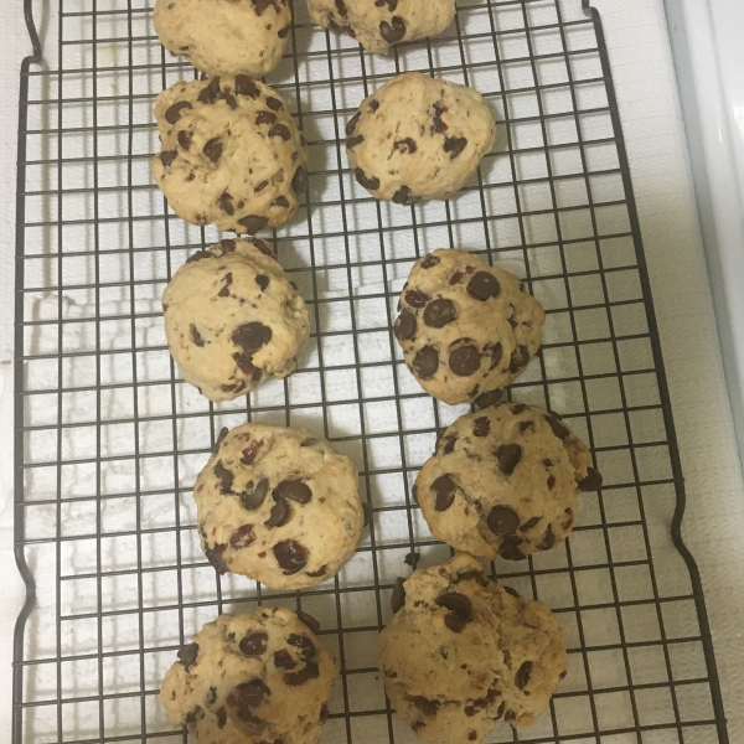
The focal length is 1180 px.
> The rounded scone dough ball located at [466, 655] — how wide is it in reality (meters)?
Around 0.064 m
